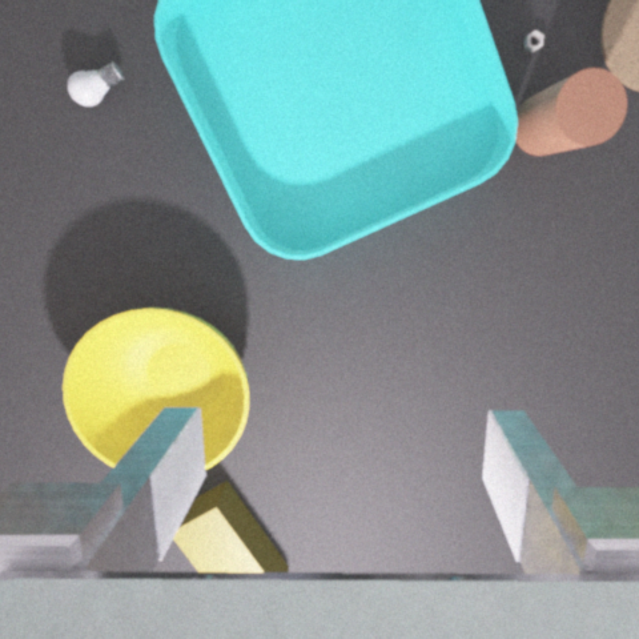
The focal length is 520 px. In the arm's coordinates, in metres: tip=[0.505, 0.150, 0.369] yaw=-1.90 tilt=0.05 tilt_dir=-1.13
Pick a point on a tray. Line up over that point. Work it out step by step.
Tray: at (338, 108)
Going straight down, the gripper lands at: (341, 266)
Error right in the image ≈ -0.002 m
Error up in the image ≈ 0.129 m
Image right, in the arm's axes = (cos(yaw), sin(yaw)) = (cos(-1.90), sin(-1.90)) = (-0.323, -0.946)
Image up, in the arm's axes = (-sin(yaw), cos(yaw)) = (0.946, -0.323)
Move = error right · image right + error up · image up = -0.002 · (-0.323, -0.946) + 0.129 · (0.946, -0.323) = (0.123, -0.040) m
Target = tip + move = (0.505, 0.150) + (0.123, -0.040) = (0.628, 0.110) m
Distance to move = √(0.123² + (-0.040)²) = 0.129 m
Lined up before the move (within 0.02 m)? 0.129 ≥ 0.02, so no
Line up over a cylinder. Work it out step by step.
Cylinder: at (571, 113)
Going straight down, the gripper lands at: (341, 266)
Error right in the image ≈ 0.155 m
Error up in the image ≈ 0.115 m
Image right, in the arm's axes = (cos(yaw), sin(yaw)) = (cos(-1.90), sin(-1.90)) = (-0.323, -0.946)
Image up, in the arm's axes = (-sin(yaw), cos(yaw)) = (0.946, -0.323)
Move = error right · image right + error up · image up = 0.155 · (-0.323, -0.946) + 0.115 · (0.946, -0.323) = (0.059, -0.184) m
Target = tip + move = (0.505, 0.150) + (0.059, -0.184) = (0.564, -0.034) m
Distance to move = √(0.059² + (-0.184)²) = 0.193 m
Lined up before the move (within 0.02 m)? 0.193 ≥ 0.02, so no
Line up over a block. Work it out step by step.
Block: at (225, 535)
Going straight down, the gripper lands at: (341, 266)
Error right in the image ≈ -0.103 m
Error up in the image ≈ -0.234 m
Image right, in the arm's axes = (cos(yaw), sin(yaw)) = (cos(-1.90), sin(-1.90)) = (-0.323, -0.946)
Image up, in the arm's axes = (-sin(yaw), cos(yaw)) = (0.946, -0.323)
Move = error right · image right + error up · image up = -0.103 · (-0.323, -0.946) + (-0.234) · (0.946, -0.323) = (-0.188, 0.173) m
Target = tip + move = (0.505, 0.150) + (-0.188, 0.173) = (0.317, 0.323) m
Distance to move = √((-0.188)² + 0.173²) = 0.255 m
Lined up before the move (within 0.02 m)? 0.255 ≥ 0.02, so no
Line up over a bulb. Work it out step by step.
Bulb: at (93, 84)
Going straight down, the gripper lands at: (341, 266)
Error right in the image ≈ -0.187 m
Error up in the image ≈ 0.140 m
Image right, in the arm's axes = (cos(yaw), sin(yaw)) = (cos(-1.90), sin(-1.90)) = (-0.323, -0.946)
Image up, in the arm's axes = (-sin(yaw), cos(yaw)) = (0.946, -0.323)
Move = error right · image right + error up · image up = -0.187 · (-0.323, -0.946) + 0.140 · (0.946, -0.323) = (0.193, 0.132) m
Target = tip + move = (0.505, 0.150) + (0.193, 0.132) = (0.698, 0.282) m
Distance to move = √(0.193² + 0.132²) = 0.234 m
Lined up before the move (within 0.02 m)? 0.234 ≥ 0.02, so no
